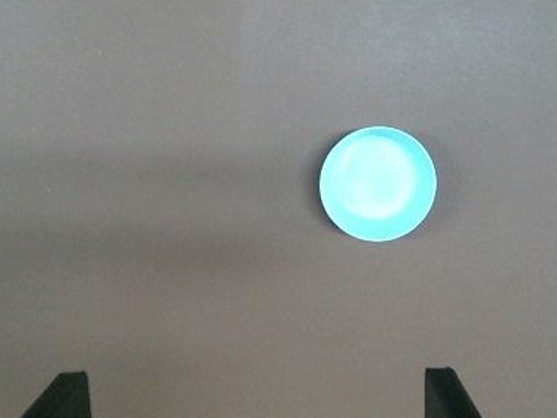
Camera distance of pixel (x=126, y=370) (millimeters)?
roughly 707 millimeters

What's the z-distance of pixel (x=261, y=283) from the camera (millimeters)?
roughly 670 millimeters

What's the straight distance from pixel (x=380, y=335) over to pixel (x=352, y=289) (millimeters)?
roughly 65 millimeters

Please compute the straight-line distance between pixel (x=214, y=119) and pixel (x=126, y=370). Give it in millimeters.
roughly 325 millimeters

Please report the distance between the lens and pixel (x=214, y=119). Give it in millimeters.
roughly 631 millimeters

